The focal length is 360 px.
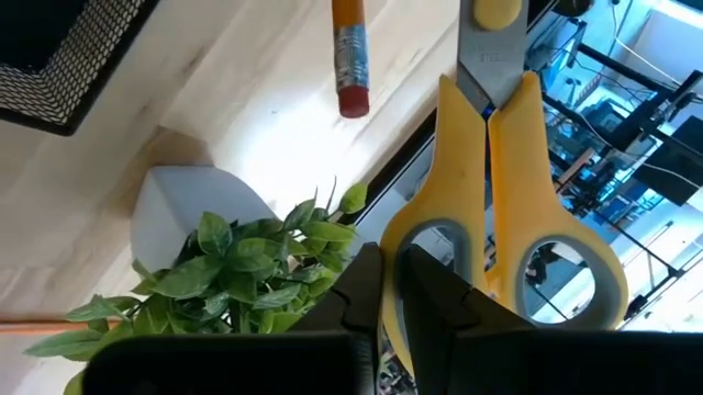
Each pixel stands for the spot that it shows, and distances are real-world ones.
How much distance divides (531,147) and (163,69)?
186 millimetres

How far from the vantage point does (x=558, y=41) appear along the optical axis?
2837mm

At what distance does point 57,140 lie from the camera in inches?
7.06

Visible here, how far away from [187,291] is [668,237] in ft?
11.508

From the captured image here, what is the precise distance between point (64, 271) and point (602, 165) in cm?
296.3

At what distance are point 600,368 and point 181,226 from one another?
0.615ft

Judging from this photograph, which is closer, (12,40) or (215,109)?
(12,40)

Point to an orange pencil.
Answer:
(350, 49)

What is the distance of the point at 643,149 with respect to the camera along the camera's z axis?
230.3cm

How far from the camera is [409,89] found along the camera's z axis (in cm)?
37.2

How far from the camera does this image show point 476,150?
105mm

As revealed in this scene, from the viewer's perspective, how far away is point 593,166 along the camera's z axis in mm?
2520

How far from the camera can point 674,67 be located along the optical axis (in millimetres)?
2588

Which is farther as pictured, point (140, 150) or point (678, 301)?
point (678, 301)

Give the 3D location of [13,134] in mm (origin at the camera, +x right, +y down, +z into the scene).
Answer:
(-162, -30, 165)

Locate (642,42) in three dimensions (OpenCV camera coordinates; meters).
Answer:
(2.236, -1.230, 2.759)

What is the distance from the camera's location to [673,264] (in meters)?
2.665

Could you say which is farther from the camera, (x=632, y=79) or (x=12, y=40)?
(x=632, y=79)
